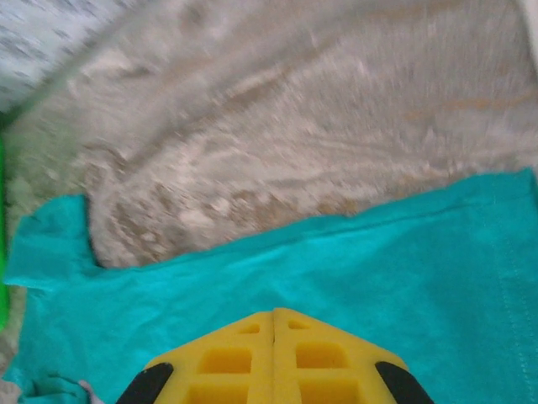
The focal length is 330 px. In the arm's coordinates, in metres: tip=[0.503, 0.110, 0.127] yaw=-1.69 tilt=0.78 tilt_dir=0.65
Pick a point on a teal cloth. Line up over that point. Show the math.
Teal cloth: pixel (429, 275)
Spot straight below the gripper: (382, 278)
Offset right in the image: about 0.024 m
Offset up in the image: about 0.003 m
Image right, in the arm's axes = (cos(yaw), sin(yaw)) = (cos(-1.69), sin(-1.69)) = (-0.119, -0.993)
Image up, in the arm's axes = (-sin(yaw), cos(yaw)) = (0.993, -0.119)
Move = offset right * image right + offset up * image up = 0.024 * (-0.119, -0.993) + 0.003 * (0.993, -0.119) = (0.000, -0.024) m
Goal = tip + move = (0.503, 0.110) + (0.000, -0.024) = (0.503, 0.086) m
Distance to move = sqrt(0.000^2 + (-0.024)^2) = 0.024 m
Lined up before moving (within 0.02 m)? 0.024 >= 0.02, so no
